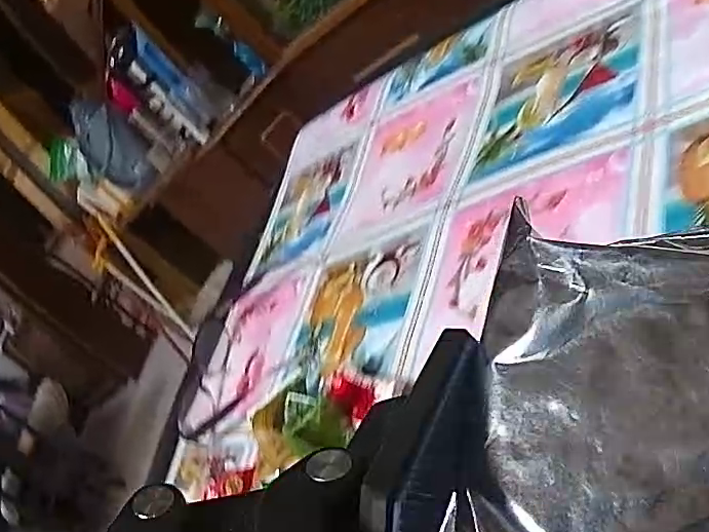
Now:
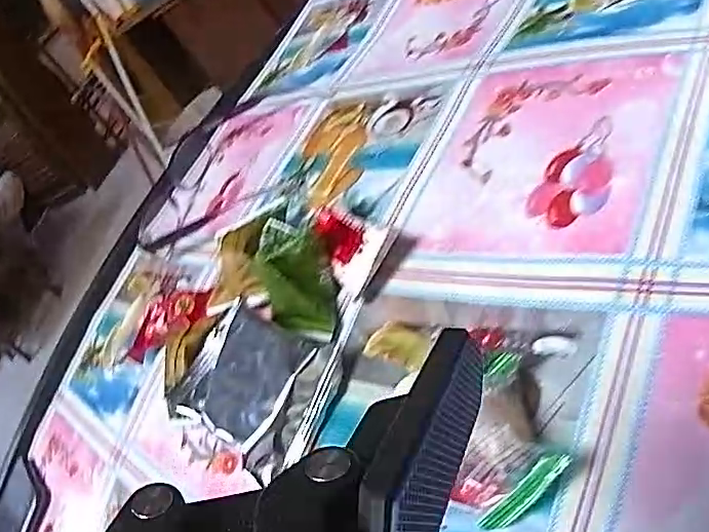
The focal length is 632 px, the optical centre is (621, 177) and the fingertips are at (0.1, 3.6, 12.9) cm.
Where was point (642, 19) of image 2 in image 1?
[585, 121]
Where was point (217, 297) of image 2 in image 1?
[260, 472]
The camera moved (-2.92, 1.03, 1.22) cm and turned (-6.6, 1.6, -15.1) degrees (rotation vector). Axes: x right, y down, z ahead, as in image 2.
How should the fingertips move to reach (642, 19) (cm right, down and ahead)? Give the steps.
Same point in image 1: (585, 121)
Lens distortion: small
Corrected for the turn = (585, 121) rotated by (6.6, -1.6, 15.1) degrees = (592, 37)
Parallax in x = 592 - 642 = -50 px
Pixels from centre = 592 - 621 = -29 px
Depth = (focal length · move right - pixels from centre · move ahead) / parallax = (632 · (-2.92) - (-29) · 1.22) / (-50) = (-1845.44 - (-35.38)) / (-50) = -1810.06 / (-50) = 36.2 cm
Right of the camera ≈ 1.2 cm
Down from the camera ≈ -9.3 cm
Offset = (right, down, depth) - fingertips = (1.2, -9.3, 36.2) - (0.1, 3.6, 12.9) = (1.1, -12.9, 23.3) cm
Would the fingertips close on that exact spot? no
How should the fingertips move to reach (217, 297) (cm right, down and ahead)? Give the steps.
Same point in image 1: (260, 472)
Lens distortion: too large to triangulate
Estimated depth ≈ 28.2 cm
Right of the camera ≈ -21.6 cm
Down from the camera ≈ 6.4 cm
Offset = (right, down, depth) - fingertips = (-21.6, 6.4, 28.2) - (0.1, 3.6, 12.9) = (-21.7, 2.8, 15.3) cm
Would the fingertips close on that exact spot? no
